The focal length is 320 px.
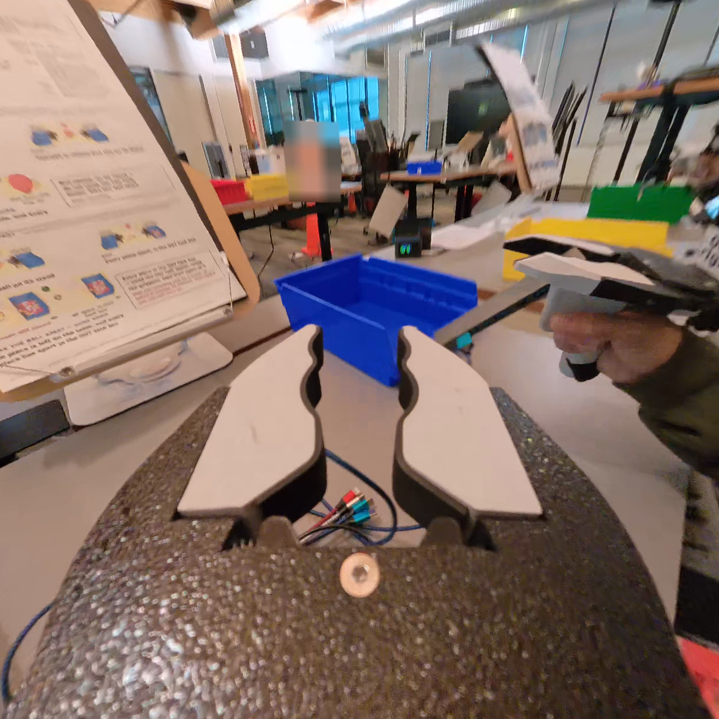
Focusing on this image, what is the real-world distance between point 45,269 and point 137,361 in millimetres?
215

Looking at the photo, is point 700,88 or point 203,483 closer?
point 203,483

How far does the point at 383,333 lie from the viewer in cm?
39.9

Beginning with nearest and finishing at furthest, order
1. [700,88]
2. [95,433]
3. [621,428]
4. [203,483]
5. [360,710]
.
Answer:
1. [360,710]
2. [203,483]
3. [621,428]
4. [95,433]
5. [700,88]

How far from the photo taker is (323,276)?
63.7cm

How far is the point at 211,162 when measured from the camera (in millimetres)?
3154

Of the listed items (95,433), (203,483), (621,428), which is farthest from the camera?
(95,433)

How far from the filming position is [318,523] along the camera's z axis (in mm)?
294

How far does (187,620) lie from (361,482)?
306 mm

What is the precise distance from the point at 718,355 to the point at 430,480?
31.7cm

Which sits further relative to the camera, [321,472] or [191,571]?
[321,472]

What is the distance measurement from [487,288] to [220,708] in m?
0.755

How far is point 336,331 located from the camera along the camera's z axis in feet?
1.604

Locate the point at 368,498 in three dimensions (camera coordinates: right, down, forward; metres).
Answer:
(0.010, 0.137, 0.318)

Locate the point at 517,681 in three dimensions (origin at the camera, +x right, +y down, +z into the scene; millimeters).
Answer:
(20, 40, 40)

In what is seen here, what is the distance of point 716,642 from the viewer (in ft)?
0.812

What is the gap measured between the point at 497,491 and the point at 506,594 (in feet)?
0.068

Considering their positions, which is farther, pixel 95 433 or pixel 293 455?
pixel 95 433

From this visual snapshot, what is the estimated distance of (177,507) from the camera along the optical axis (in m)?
0.063

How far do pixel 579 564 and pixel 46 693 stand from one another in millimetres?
79

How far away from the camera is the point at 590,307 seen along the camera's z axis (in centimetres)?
24.7

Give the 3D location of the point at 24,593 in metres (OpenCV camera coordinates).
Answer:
(-0.276, 0.192, 0.268)

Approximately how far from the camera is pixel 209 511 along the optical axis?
0.204 ft
